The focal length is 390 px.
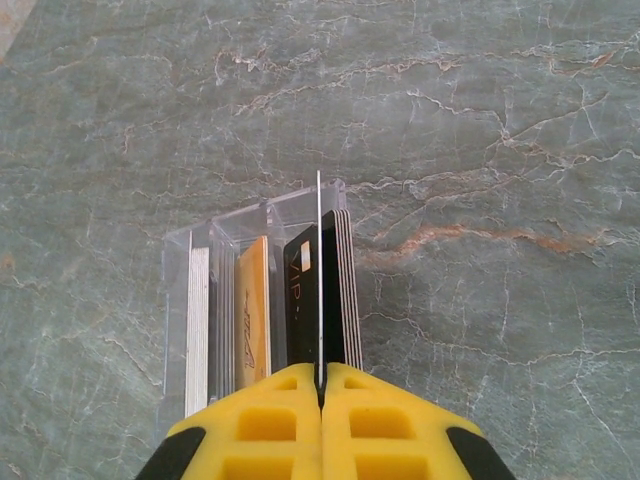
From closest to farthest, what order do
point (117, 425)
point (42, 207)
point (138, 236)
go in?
point (117, 425) → point (138, 236) → point (42, 207)

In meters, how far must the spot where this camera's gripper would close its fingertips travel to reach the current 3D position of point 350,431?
0.031

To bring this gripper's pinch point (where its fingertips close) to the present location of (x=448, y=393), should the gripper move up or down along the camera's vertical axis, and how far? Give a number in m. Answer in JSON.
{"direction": "down", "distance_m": 0.033}

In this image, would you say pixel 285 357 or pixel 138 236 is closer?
pixel 285 357

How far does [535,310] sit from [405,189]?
0.265ft

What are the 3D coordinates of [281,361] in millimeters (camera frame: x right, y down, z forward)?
(-15, 45, 140)

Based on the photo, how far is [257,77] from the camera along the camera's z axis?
253 millimetres

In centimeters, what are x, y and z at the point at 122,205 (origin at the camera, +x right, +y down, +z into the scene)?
(-14.1, -2.2, 27.1)

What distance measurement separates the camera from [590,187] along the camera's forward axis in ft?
0.548

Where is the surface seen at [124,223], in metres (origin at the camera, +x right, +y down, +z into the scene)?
(-0.137, -0.009, 0.267)

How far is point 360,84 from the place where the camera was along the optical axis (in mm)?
222

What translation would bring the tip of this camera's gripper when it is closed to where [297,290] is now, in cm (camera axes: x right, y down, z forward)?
(-1.0, -1.6, 4.3)

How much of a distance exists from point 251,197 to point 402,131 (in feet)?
0.309

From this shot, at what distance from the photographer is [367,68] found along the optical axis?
8.79 inches

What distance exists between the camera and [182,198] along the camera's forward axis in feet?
0.827

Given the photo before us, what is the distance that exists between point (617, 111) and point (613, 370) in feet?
0.361

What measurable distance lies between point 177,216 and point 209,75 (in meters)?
0.102

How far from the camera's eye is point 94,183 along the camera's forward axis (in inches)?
11.35

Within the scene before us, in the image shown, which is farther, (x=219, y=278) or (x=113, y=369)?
(x=113, y=369)

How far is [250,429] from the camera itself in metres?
0.070

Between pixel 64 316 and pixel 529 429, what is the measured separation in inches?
11.26

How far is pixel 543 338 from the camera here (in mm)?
161

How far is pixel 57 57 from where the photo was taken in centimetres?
34.8

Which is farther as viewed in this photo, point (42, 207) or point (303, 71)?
point (42, 207)

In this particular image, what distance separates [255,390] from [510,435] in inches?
5.13

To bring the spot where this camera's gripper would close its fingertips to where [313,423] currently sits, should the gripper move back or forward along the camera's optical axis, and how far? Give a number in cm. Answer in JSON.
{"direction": "back", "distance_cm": 2.9}

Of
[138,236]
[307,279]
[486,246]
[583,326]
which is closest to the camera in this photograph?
[307,279]
